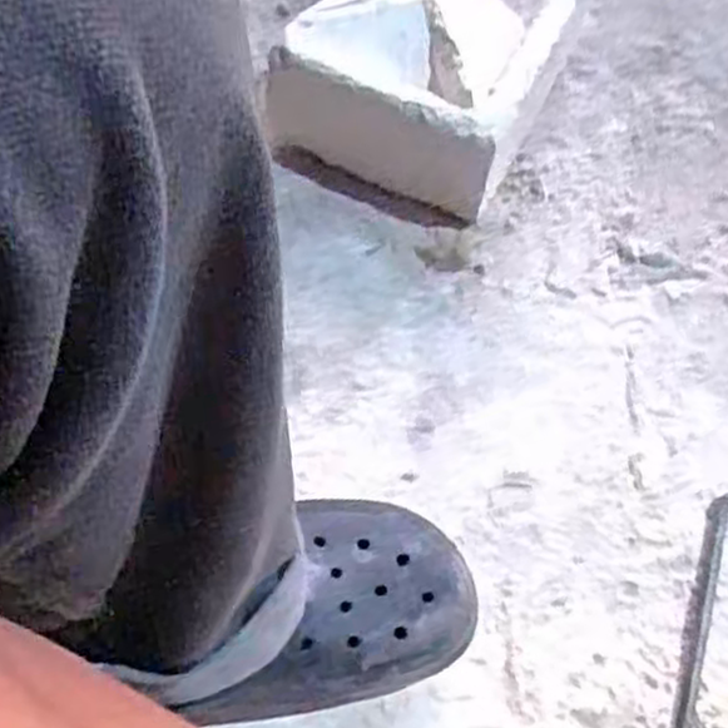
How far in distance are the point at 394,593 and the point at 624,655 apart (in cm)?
17.2

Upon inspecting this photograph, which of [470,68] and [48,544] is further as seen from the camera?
[470,68]

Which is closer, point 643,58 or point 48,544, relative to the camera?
point 48,544

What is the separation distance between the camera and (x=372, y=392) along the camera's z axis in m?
0.676

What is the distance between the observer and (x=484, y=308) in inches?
28.17

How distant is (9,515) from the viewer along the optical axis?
0.783 ft

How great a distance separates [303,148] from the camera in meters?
0.749

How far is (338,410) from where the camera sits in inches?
26.24

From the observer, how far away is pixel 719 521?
0.657 m

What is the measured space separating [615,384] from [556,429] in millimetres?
56

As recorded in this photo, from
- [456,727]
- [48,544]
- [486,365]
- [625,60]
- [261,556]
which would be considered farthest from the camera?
[625,60]

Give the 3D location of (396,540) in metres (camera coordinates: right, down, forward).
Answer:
(0.019, 0.103, 0.571)

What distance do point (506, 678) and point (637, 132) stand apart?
461 mm

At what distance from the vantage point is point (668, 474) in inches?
26.32

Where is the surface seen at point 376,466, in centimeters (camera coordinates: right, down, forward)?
(0.8, 6.8, 65.0)

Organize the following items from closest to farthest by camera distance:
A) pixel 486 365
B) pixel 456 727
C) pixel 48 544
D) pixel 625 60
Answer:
pixel 48 544, pixel 456 727, pixel 486 365, pixel 625 60

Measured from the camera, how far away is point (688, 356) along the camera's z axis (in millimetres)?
709

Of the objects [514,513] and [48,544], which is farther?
[514,513]

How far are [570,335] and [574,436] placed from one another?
0.255 ft

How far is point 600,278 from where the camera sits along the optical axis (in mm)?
736

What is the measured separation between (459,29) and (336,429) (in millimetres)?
300

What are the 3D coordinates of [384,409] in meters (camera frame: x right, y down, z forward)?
(0.014, 0.031, 0.670)

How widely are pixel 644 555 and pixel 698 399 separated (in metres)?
0.122
